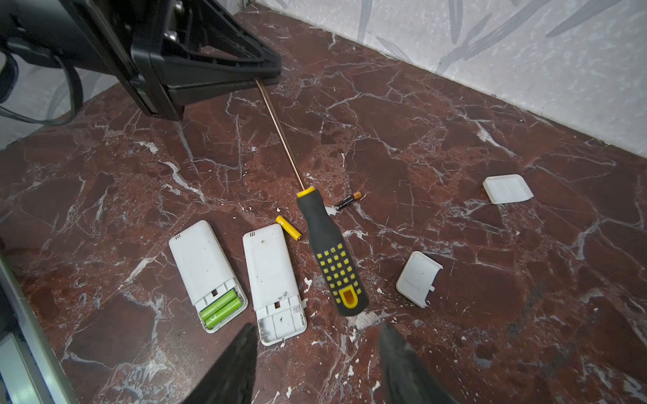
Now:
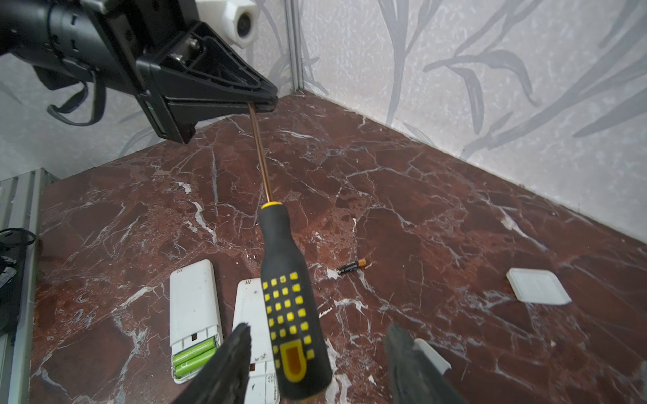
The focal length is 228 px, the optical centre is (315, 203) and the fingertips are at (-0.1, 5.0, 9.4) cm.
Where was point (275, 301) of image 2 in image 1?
[329, 265]
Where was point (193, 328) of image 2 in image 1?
[211, 285]
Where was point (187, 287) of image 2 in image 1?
[191, 250]
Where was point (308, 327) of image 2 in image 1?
[355, 276]
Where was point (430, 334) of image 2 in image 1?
[423, 245]
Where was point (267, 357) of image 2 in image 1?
[289, 294]
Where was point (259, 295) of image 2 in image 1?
[269, 244]
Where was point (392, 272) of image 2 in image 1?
[385, 199]
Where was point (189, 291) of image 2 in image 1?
[195, 254]
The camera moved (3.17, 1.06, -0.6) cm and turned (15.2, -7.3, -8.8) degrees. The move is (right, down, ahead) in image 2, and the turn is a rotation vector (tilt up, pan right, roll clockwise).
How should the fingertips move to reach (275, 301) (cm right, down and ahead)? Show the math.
Same point in image 1: (329, 265)
Lens distortion: small
Without the rotation = (329, 265) rotated by (-15.2, 7.3, 8.8) degrees = (346, 342)
Shift in x = 346 − 275 = 71 px
Pixels from centre = 346 − 315 = 31 px
Depth = (focal length × move right − pixels from centre × move ahead) ÷ shift = (228 × 3.17 − 31 × (-0.6)) ÷ 71 = (722.76 − (-18.6)) ÷ 71 = 741.36 ÷ 71 = 10.4 cm
Right of the camera ≈ -1.8 cm
Down from the camera ≈ 4.2 cm
From the fingertips = (right, down, depth) − fingertips = (-1.8, 4.2, 10.4) − (-0.1, 5.0, 9.4) = (-1.7, -0.8, 1.0) cm
Is that point where the fingertips would close? maybe
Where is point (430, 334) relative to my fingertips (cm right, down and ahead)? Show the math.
Same point in image 1: (423, 245)
Lens distortion: small
Without the rotation = (423, 245) rotated by (-15.2, 7.3, 8.8) degrees = (461, 341)
Shift in x = 461 − 430 = 31 px
Pixels from centre = 461 − 315 = 146 px
Depth = (focal length × move right − pixels from centre × move ahead) ÷ shift = (228 × 3.17 − 146 × (-0.6)) ÷ 31 = (722.76 − (-87.6)) ÷ 31 = 810.36 ÷ 31 = 26.1 cm
Right of the camera ≈ 13.2 cm
Down from the camera ≈ 14.0 cm
From the fingertips = (right, down, depth) − fingertips = (13.2, 14.0, 26.1) − (-0.1, 5.0, 9.4) = (13.3, 9.0, 16.7) cm
Is that point where the fingertips would close? no
